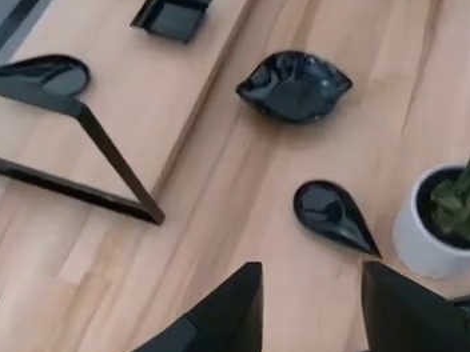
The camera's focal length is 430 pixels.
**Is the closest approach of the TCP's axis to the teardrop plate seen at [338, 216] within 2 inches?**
no

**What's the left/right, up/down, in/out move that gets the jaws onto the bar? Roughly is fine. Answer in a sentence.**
From the current fingertip position, the bar is reached by moving 6 inches left, 1 inch up and 6 inches forward.

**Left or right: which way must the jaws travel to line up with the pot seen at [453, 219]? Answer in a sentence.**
The lateral correction needed for the pot is to the right.

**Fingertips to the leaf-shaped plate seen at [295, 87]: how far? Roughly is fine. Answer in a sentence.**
Measured from the fingertips, the leaf-shaped plate seen at [295, 87] is 13 inches away.

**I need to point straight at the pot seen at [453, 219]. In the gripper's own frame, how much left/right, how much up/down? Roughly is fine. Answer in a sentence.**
The alignment correction needed for the pot seen at [453, 219] in the end effector's frame is 5 inches right and 2 inches down.

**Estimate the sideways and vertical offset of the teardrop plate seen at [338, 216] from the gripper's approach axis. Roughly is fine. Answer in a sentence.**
The sideways and vertical offset from the gripper's axis to the teardrop plate seen at [338, 216] is 2 inches right and 3 inches down.

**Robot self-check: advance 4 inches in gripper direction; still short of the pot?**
yes

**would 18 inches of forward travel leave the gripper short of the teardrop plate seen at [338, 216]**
no

